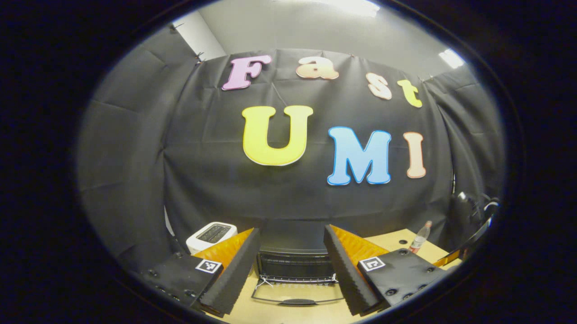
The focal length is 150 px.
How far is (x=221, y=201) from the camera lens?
2.171ft

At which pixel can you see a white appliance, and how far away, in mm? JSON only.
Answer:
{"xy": [211, 235], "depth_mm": 414}

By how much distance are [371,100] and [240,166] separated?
82.3 centimetres

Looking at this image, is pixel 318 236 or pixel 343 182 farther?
pixel 343 182

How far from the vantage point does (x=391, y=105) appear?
2.092ft

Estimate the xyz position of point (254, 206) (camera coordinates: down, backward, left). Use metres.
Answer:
(0.235, -0.665, 0.166)

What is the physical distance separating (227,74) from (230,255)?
1001 mm

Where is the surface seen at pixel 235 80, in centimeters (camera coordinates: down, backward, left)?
(-57.5, -68.5, 31.4)

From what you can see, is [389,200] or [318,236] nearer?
[318,236]

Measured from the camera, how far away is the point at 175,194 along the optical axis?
2.090ft

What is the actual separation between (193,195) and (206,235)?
1.161 feet

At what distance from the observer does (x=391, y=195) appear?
645mm

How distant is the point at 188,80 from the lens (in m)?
0.668

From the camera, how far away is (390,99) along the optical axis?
25.00 inches

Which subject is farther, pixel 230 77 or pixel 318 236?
pixel 230 77

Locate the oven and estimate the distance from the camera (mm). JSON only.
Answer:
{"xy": [295, 263], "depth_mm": 428}

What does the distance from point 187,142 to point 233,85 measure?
0.456m

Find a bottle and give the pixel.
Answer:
(420, 238)

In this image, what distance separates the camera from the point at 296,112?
654mm

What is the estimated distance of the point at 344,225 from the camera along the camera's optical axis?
524mm
